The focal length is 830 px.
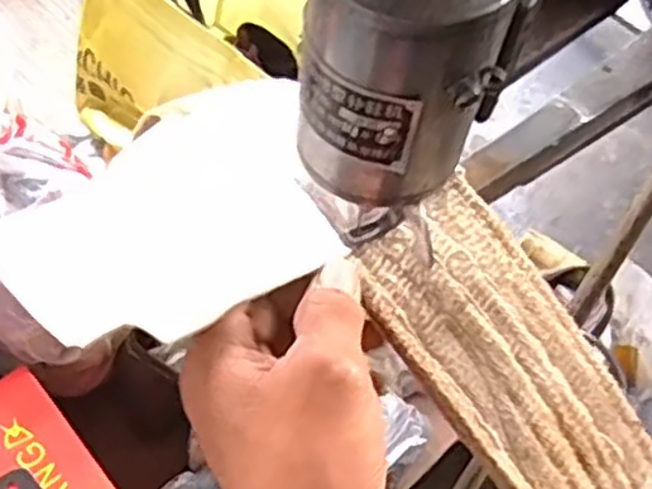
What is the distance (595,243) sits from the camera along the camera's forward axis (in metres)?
0.92

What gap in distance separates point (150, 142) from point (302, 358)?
0.561 ft

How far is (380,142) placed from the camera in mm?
259

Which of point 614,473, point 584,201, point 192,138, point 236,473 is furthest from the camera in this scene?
point 584,201

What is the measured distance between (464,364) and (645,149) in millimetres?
757

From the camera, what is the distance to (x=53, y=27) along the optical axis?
101.2cm

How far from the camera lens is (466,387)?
33.6cm

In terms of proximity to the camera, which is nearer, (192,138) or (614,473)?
(614,473)

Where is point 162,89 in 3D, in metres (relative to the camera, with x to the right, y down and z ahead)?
(-0.139, -0.130, 0.700)

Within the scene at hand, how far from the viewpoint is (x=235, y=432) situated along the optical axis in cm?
28.4

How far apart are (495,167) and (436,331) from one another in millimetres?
94

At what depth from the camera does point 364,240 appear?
0.35 meters

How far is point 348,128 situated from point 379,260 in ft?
0.33

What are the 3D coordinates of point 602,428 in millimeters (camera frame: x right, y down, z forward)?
(112, 76, 345)

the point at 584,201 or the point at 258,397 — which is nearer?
the point at 258,397

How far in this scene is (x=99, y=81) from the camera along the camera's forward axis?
30.15 inches

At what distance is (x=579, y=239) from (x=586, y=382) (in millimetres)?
602

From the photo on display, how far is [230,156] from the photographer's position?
388 millimetres

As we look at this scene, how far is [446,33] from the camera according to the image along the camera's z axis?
228 millimetres

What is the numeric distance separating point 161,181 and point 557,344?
190 millimetres

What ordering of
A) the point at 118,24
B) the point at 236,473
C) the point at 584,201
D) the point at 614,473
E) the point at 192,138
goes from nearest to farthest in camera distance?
the point at 236,473 → the point at 614,473 → the point at 192,138 → the point at 118,24 → the point at 584,201

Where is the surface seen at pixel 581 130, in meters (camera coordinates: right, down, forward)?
(0.120, -0.053, 0.413)
